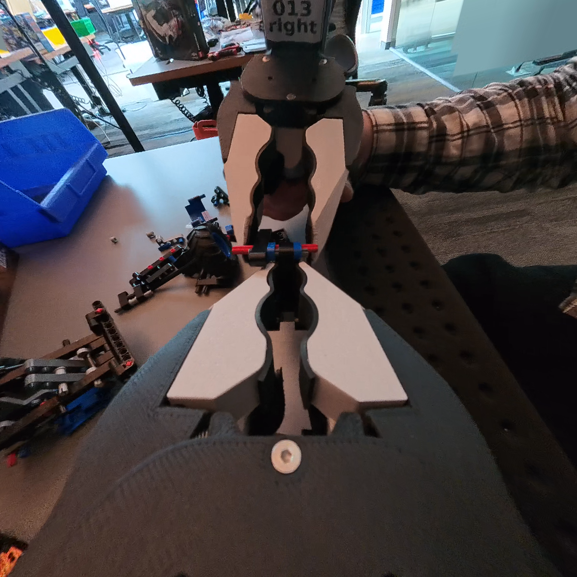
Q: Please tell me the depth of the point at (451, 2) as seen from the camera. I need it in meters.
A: Around 2.797 meters.
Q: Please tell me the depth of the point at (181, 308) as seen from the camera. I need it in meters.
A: Around 0.250 meters.
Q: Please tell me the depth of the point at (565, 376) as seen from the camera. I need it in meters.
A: Around 0.249 meters.
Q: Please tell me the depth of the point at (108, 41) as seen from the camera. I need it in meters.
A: Around 3.857 meters.
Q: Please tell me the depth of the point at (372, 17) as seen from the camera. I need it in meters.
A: Around 3.598 meters.
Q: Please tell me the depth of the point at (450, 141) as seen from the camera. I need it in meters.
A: Around 0.250 meters.
